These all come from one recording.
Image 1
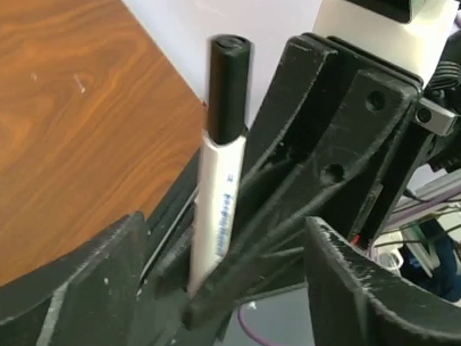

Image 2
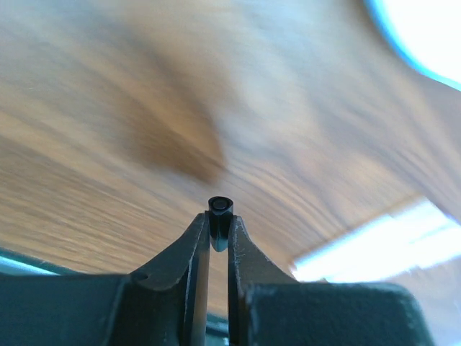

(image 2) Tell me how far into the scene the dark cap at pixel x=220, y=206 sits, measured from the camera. roughly 136 millimetres
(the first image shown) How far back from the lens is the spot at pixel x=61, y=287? roughly 87 millimetres
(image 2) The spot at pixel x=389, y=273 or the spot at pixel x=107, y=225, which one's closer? the spot at pixel x=107, y=225
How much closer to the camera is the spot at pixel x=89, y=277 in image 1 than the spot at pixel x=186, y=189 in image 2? 73 millimetres
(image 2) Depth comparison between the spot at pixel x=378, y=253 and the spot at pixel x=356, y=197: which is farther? the spot at pixel x=378, y=253
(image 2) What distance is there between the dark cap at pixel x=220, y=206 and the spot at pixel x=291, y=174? roughly 60 millimetres
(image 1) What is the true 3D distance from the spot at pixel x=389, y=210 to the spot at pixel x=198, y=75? roughly 637 millimetres
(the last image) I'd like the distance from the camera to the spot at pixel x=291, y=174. roughly 176 millimetres
